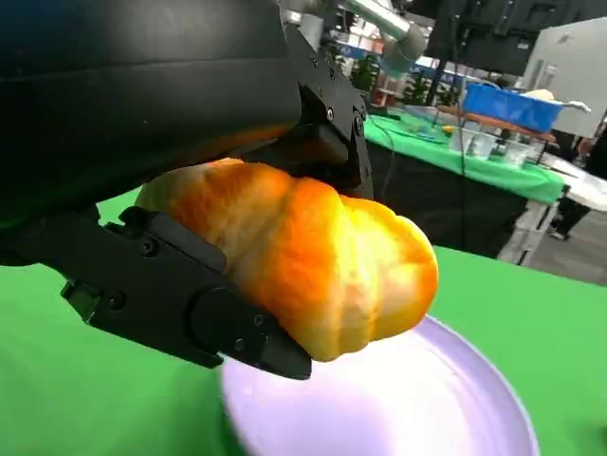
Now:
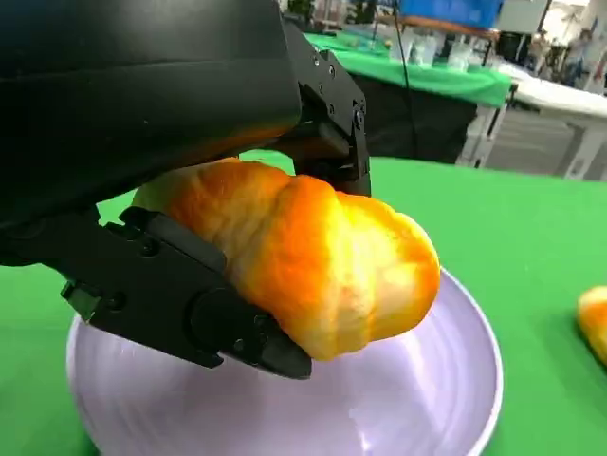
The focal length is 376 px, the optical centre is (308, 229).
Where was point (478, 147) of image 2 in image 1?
[526, 239]
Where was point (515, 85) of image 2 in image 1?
[568, 187]
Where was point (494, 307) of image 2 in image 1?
[533, 407]
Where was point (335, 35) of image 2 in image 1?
[398, 119]
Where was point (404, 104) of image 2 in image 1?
[458, 190]
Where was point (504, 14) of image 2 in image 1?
[561, 120]
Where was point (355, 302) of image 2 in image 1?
moved
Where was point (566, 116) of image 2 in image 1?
out of view
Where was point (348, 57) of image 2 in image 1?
[408, 141]
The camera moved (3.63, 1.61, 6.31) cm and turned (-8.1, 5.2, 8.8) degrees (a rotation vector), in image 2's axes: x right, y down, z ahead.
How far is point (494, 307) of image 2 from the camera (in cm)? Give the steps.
Match in image 1: (533, 407)
Lens distortion: small
Without the rotation = (533, 407) rotated by (8.1, -5.2, -8.8) degrees = (498, 309)
Disparity in x = 498 − 494 = 4 px, too small to triangulate
Depth ≈ 24.5 cm
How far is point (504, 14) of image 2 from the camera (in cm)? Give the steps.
Match in image 1: (561, 120)
Lens distortion: small
Without the rotation = (561, 120) rotated by (8.1, -5.2, -8.8) degrees = (504, 31)
Disparity in y = 31 − 14 = 17 px
Pixels from centre = 31 − 229 = -198 px
Depth = (focal length × move down − pixels from centre × move ahead) / disparity = (376 × 1.61 − (-198) × 6.31) / 17 = (605.36 − (-1249.38)) / 17 = 1854.74 / 17 = 109.1 cm
